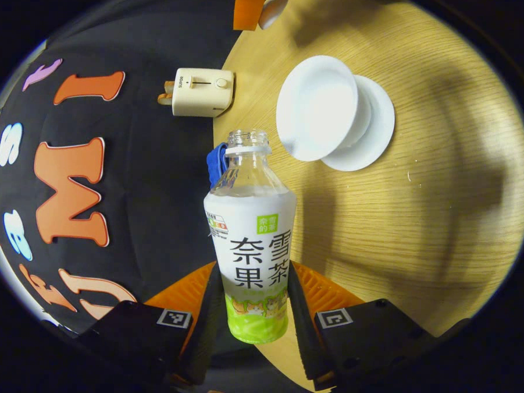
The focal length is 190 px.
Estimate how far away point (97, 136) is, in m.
0.41
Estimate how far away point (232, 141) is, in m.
0.12
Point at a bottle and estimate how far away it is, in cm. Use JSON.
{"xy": [249, 201], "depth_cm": 9.8}
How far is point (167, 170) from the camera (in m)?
0.52
